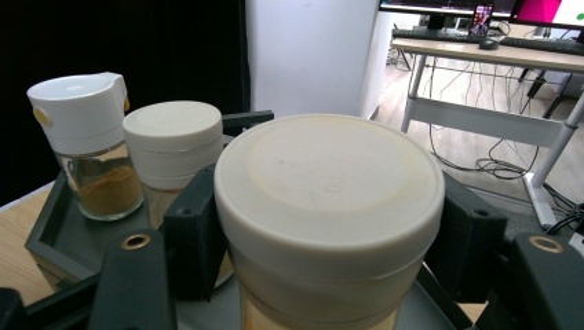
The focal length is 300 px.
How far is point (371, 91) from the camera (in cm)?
213.2
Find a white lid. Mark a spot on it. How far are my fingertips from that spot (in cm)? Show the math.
Where the fingertips would meet: at (315, 183), depth ≈ 11.2 cm
White lid: at (77, 102), depth ≈ 20.7 cm
Forward = object depth − fingertip depth = 20.7 − 11.2 = 9.5 cm
Right of the fingertips ≈ -15.8 cm
Down from the fingertips ≈ -5.1 cm
Total distance = √(forward² + right² + down²) = √(9.5² + (-15.8)² + (-5.1)²) = 19.1 cm
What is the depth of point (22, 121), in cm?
100.0
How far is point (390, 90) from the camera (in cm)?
317.1
